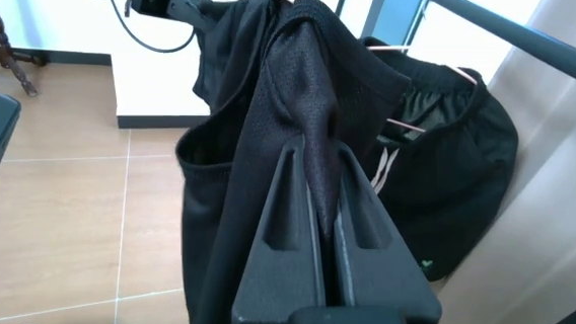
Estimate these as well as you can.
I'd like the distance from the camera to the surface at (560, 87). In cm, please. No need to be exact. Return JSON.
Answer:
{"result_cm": 49}
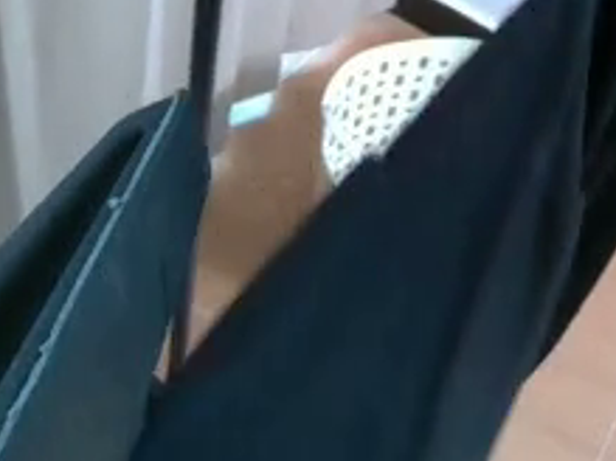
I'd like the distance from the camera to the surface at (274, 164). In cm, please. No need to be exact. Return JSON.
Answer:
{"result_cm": 166}
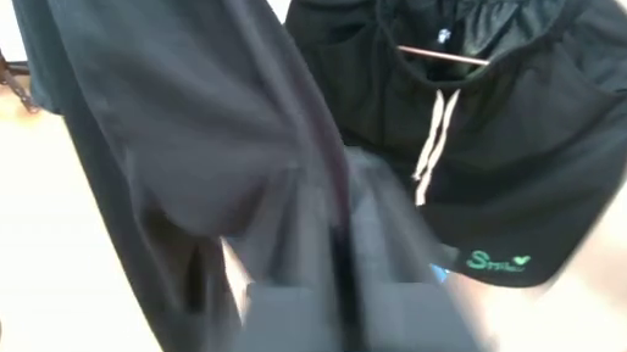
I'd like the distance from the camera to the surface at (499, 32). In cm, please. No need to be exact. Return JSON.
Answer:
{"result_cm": 45}
